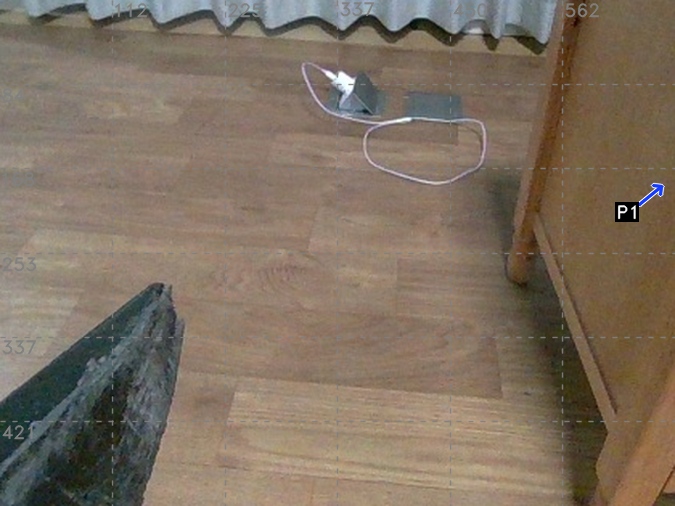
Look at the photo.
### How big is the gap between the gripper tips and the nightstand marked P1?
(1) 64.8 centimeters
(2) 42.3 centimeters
(2) 42.3 centimeters

